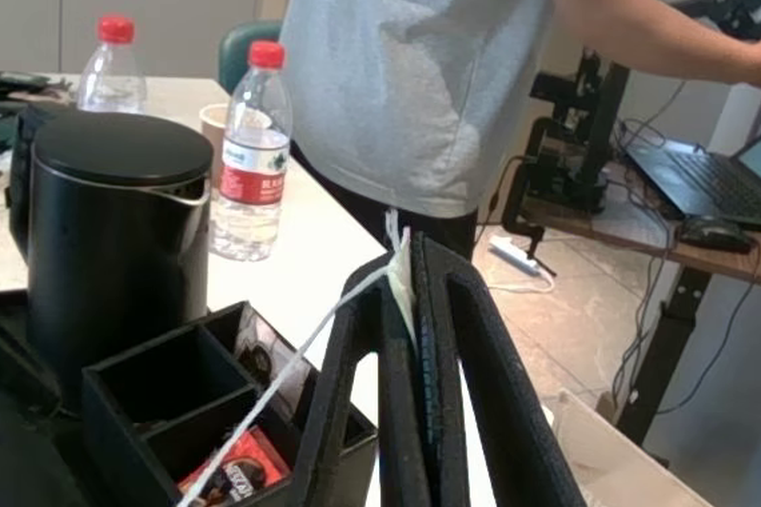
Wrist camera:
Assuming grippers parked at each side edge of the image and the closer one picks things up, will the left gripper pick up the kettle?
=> yes
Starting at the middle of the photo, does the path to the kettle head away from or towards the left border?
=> towards
